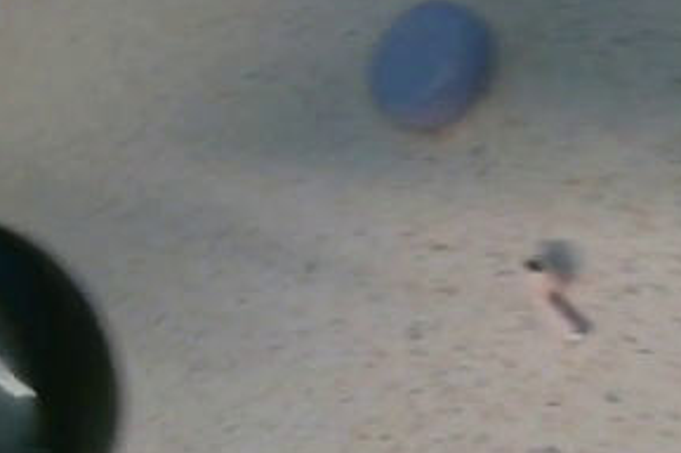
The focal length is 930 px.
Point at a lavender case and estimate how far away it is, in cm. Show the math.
Location: (430, 62)
Opposite edges: (382, 114), (479, 17)
Size in pixels = sqrt((479 - 382)^2 + (114 - 17)^2) = 137 px
Actual size ≈ 5.0 cm
Depth = focal length * actual size / size in pixels = 930 * 5.0 / 137 = 33.9 cm
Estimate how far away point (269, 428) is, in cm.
38.1
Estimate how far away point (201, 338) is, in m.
0.42
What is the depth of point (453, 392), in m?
0.33
